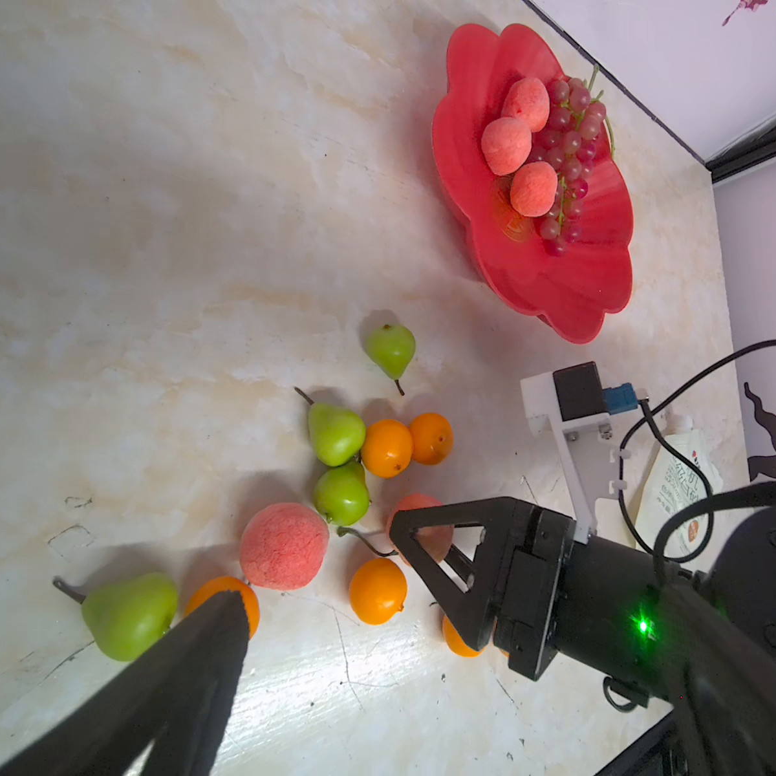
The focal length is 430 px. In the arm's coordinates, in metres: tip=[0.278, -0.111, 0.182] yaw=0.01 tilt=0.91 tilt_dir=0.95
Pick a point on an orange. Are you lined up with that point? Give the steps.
Orange: at (378, 586)
Going straight down, the gripper lands at: (259, 544)
Gap right in the picture: about 0.066 m
Gap up in the picture: about -0.026 m
Picture right, in the arm's axes = (cos(yaw), sin(yaw)) = (cos(0.01), sin(0.01)) = (1.000, 0.010)
Picture up, in the arm's axes = (-sin(yaw), cos(yaw)) = (-0.010, 1.000)
Move = gap right * picture right + gap up * picture up = 0.066 * (1.000, 0.010) + (-0.026) * (-0.010, 1.000) = (0.066, -0.025) m
Target = tip + move = (0.278, -0.111) + (0.066, -0.025) = (0.344, -0.136) m
Distance to move = sqrt(0.066^2 + (-0.025)^2) = 0.071 m
Lined up (within 0.02 m)? 0.071 >= 0.02, so no
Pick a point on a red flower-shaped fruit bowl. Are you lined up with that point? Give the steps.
Red flower-shaped fruit bowl: at (577, 286)
Going straight down, the gripper lands at: (259, 544)
Gap right in the picture: about 0.273 m
Gap up in the picture: about 0.194 m
Picture right, in the arm's axes = (cos(yaw), sin(yaw)) = (cos(0.01), sin(0.01)) = (1.000, 0.010)
Picture up, in the arm's axes = (-sin(yaw), cos(yaw)) = (-0.010, 1.000)
Move = gap right * picture right + gap up * picture up = 0.273 * (1.000, 0.010) + 0.194 * (-0.010, 1.000) = (0.271, 0.197) m
Target = tip + move = (0.278, -0.111) + (0.271, 0.197) = (0.549, 0.086) m
Distance to move = sqrt(0.271^2 + 0.197^2) = 0.335 m
Lined up (within 0.02 m)? 0.335 >= 0.02, so no
